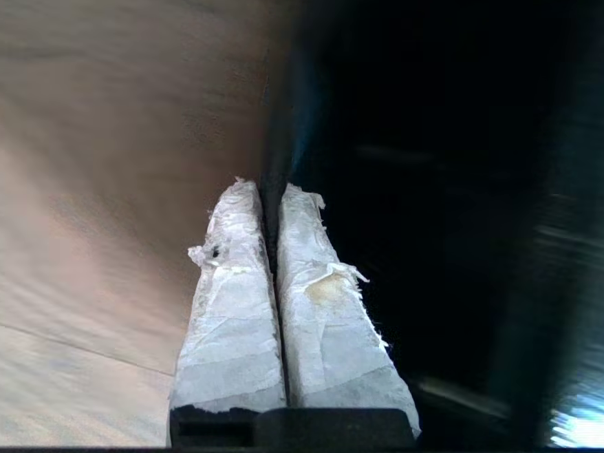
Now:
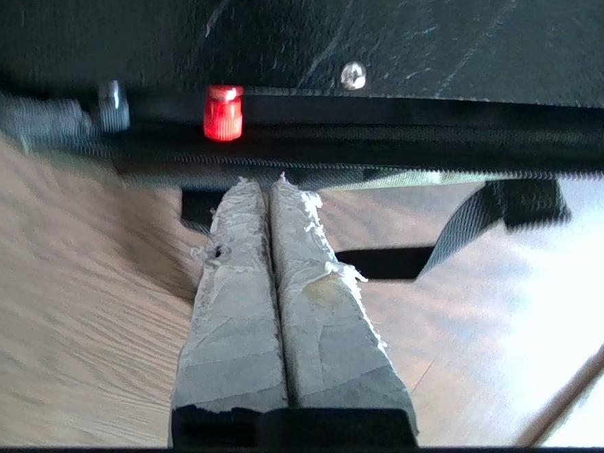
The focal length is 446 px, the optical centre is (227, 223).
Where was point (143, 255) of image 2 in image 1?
out of view
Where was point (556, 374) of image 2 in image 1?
out of view
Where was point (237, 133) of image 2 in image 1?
out of view
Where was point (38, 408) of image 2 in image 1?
out of view
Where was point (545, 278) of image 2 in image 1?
out of view
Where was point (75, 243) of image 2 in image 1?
out of view
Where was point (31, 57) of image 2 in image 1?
out of view
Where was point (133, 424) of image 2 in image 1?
out of view
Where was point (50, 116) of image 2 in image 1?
out of view
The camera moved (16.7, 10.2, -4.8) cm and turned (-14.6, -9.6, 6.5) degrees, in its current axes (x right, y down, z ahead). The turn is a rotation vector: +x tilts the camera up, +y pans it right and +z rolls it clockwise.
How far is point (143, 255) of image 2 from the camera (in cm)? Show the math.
Same point in image 1: out of view, so can't triangulate
Depth ~ 35.6 cm
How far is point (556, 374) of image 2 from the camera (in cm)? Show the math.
Same point in image 1: out of view, so can't triangulate
Depth ~ 41.8 cm
